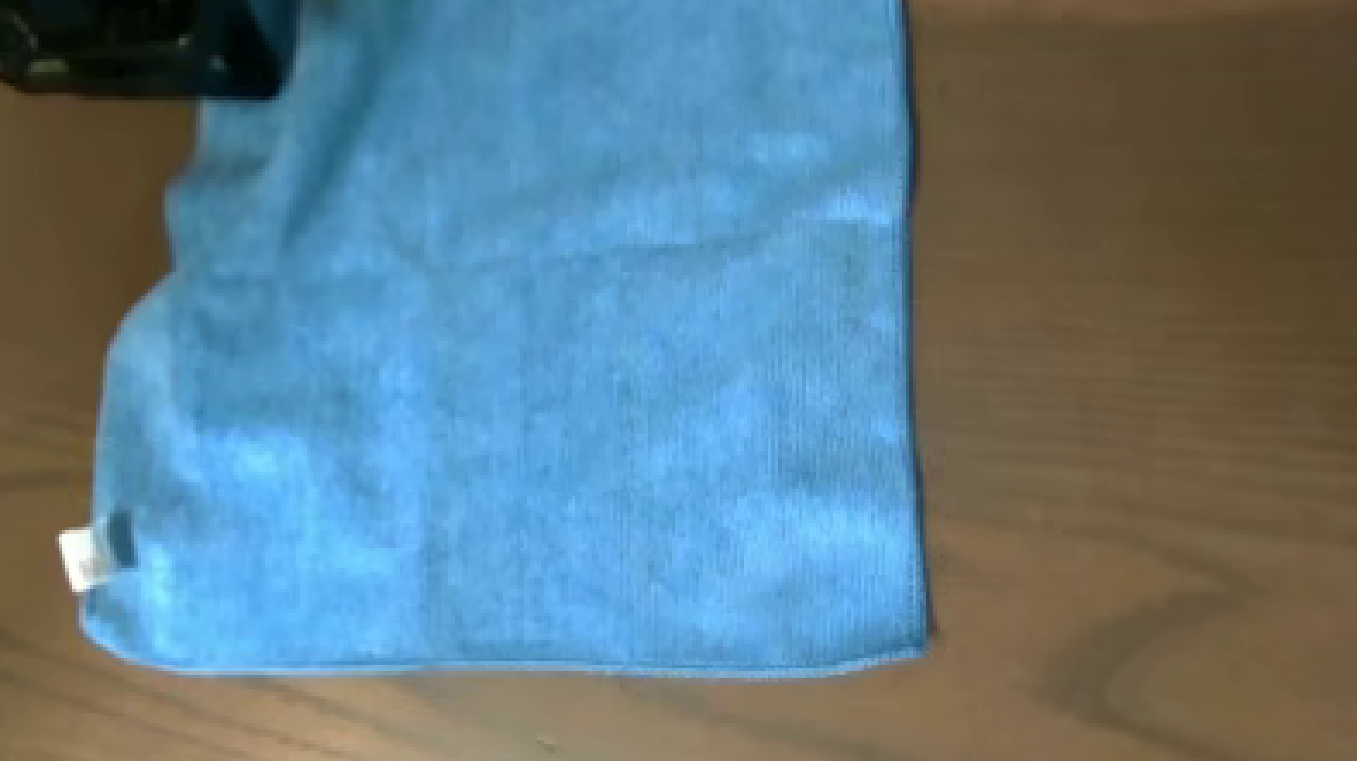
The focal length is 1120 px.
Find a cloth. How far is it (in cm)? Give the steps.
Position in the image: (508, 404)
Edge pixels: (167, 280), (907, 280)
Size in the image = 907 − 167 = 740 px
Actual size ≈ 27.6 cm
Distance = focal length × actual size ÷ size in the image = 1120 × 27.6 ÷ 740 = 41.8 cm
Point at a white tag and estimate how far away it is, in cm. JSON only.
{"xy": [87, 563], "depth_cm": 41.5}
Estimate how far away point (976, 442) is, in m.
0.351
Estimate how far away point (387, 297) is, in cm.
40.7
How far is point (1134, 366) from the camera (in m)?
0.343
